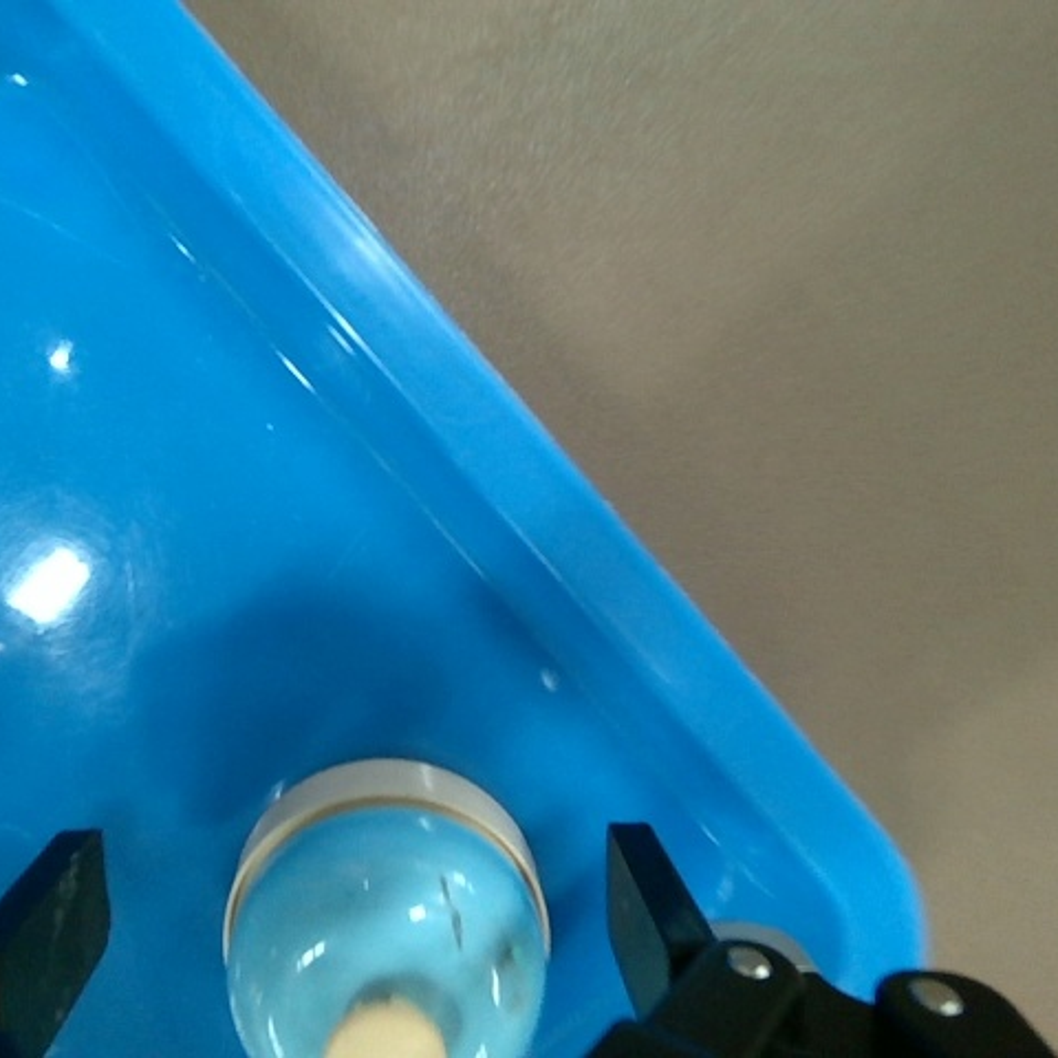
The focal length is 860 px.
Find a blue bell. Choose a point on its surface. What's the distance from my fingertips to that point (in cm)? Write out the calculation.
Where the fingertips would meet: at (356, 843), depth ≈ 16.4 cm
Blue bell: at (386, 915), depth ≈ 14.1 cm
Forward = object depth − fingertip depth = 14.1 − 16.4 = -2.3 cm
Right of the fingertips ≈ 0.7 cm
Down from the fingertips ≈ 0.4 cm
Distance = √(forward² + right² + down²) = √((-2.3)² + 0.7² + 0.4²) = 2.4 cm
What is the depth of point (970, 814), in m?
0.183
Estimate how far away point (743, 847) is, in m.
0.162
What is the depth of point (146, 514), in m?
0.165
